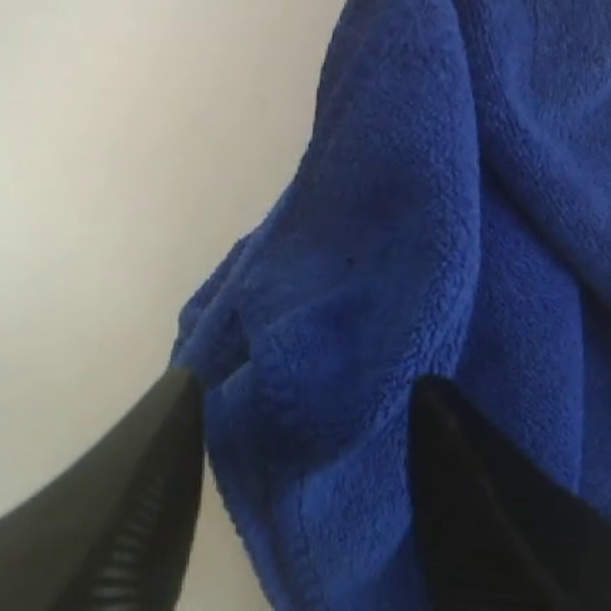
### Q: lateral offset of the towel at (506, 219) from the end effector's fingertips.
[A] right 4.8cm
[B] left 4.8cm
A

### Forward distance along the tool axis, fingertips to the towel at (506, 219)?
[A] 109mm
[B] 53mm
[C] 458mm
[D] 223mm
B

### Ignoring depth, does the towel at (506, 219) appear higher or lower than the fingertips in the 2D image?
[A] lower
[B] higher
B

